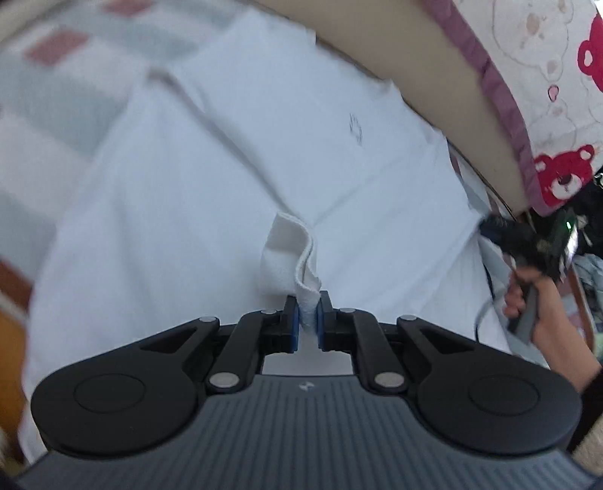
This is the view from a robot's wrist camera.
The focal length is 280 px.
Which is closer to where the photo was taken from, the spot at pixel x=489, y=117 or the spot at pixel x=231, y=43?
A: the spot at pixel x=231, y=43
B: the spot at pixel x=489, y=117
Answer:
A: the spot at pixel x=231, y=43
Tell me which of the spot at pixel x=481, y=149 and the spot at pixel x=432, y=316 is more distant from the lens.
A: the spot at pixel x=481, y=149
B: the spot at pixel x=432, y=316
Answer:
A: the spot at pixel x=481, y=149
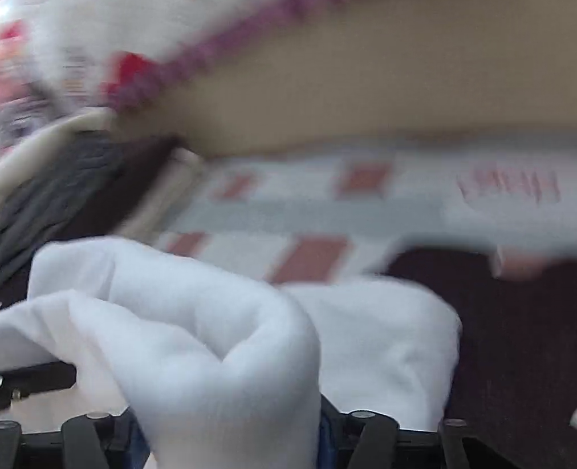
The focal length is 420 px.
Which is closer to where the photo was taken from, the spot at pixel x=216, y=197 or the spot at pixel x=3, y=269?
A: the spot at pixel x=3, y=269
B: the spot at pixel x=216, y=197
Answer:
A: the spot at pixel x=3, y=269
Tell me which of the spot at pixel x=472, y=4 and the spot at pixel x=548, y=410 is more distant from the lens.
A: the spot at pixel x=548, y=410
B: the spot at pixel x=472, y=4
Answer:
B: the spot at pixel x=472, y=4
